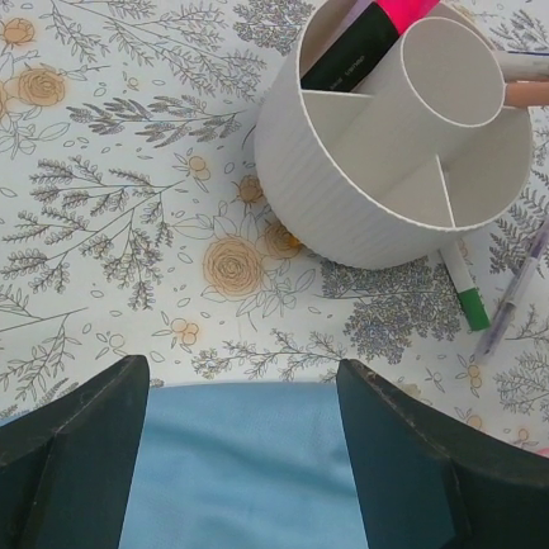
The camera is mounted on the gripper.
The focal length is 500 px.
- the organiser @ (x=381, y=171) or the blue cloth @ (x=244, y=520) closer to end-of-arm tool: the blue cloth
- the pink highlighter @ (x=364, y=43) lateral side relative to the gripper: right
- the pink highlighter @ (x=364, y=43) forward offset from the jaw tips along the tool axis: 19 centimetres
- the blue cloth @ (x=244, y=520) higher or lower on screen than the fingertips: lower
